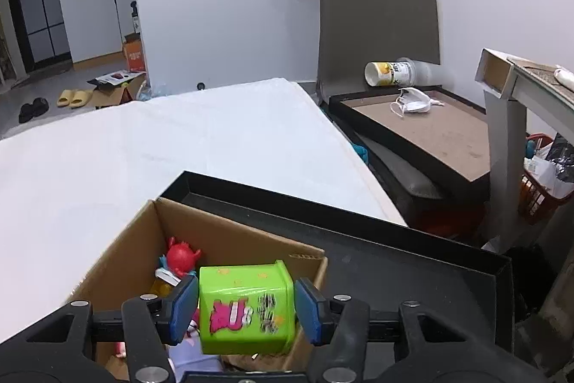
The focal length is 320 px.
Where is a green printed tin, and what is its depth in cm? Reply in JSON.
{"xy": [246, 312], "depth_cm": 12.8}
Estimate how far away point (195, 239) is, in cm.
26.9
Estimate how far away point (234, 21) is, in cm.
135.5
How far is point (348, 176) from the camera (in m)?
0.425
